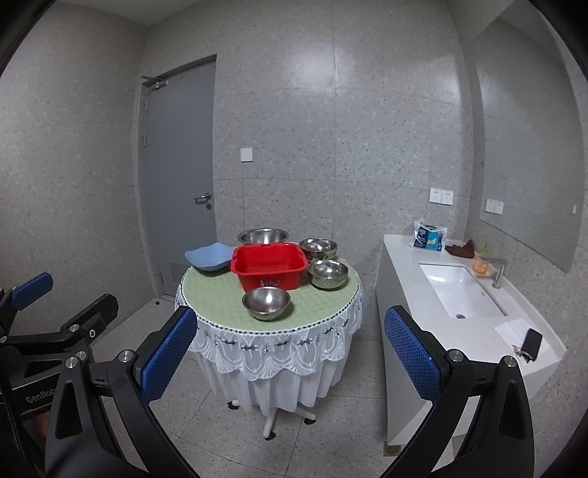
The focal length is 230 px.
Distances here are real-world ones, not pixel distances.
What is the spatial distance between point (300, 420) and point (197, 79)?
2356 mm

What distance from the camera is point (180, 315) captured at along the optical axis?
97 mm

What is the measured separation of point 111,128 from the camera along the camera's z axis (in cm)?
128.1

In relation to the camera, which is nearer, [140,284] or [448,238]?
[448,238]

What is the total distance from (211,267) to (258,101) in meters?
1.10

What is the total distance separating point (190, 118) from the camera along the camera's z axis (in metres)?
1.41

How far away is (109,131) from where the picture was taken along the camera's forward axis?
126.4cm

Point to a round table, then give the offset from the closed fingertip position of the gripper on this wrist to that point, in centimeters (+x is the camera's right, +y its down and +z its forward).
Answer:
(217,294), offset (-21.2, 11.4, 49.2)

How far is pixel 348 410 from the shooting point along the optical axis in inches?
39.49

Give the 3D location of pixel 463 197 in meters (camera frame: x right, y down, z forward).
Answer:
(1.070, -0.277, 1.088)

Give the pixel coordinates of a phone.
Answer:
(531,340)

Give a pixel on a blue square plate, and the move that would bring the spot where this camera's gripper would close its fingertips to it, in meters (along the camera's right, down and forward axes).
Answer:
(210,256), offset (-0.295, 0.016, 0.667)

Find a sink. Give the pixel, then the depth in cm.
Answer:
(459,291), 84.3 cm

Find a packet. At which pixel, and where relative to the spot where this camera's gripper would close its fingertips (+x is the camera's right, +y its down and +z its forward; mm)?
[428, 239], offset (769, -53, 970)

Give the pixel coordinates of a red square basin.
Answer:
(269, 266)

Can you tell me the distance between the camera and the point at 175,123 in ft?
4.78

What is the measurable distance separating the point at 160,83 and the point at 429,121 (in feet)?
6.79

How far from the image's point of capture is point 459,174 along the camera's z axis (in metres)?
1.05

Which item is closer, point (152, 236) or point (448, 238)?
point (448, 238)

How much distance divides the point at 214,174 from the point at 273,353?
1316mm

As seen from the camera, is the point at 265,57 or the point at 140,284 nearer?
the point at 265,57

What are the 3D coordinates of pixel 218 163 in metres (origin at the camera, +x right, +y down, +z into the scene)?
(-0.492, -0.541, 1.430)

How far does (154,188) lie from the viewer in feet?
5.60
